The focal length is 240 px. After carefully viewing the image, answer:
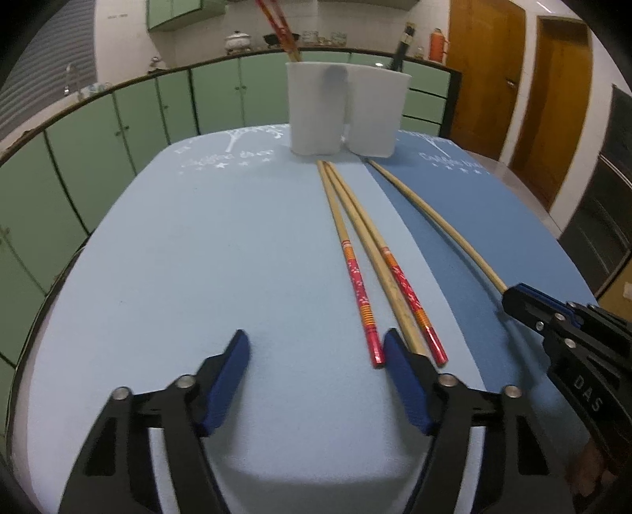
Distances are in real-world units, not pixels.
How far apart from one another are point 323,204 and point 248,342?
139mm

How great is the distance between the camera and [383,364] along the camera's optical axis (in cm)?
11.4

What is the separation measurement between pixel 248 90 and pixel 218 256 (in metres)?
1.97

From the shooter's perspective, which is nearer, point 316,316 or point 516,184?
point 316,316

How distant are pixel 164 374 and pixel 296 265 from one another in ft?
0.35

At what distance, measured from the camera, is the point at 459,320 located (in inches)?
5.20

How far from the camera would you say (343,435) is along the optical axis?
0.300ft

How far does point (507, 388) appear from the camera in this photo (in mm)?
61

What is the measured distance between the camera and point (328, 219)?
0.639 ft

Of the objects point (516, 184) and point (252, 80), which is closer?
point (252, 80)

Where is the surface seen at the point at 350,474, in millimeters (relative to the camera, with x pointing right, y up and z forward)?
(15, -91, 78)

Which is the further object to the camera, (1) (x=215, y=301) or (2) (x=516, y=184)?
(2) (x=516, y=184)

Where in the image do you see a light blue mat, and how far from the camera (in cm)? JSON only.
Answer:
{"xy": [197, 245], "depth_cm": 17.2}

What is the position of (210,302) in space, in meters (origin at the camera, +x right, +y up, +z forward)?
(-0.065, -0.020, 0.138)

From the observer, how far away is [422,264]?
0.537 feet

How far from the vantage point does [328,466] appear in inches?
3.19

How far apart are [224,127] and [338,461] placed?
225.3cm

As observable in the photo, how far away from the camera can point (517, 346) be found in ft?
0.38
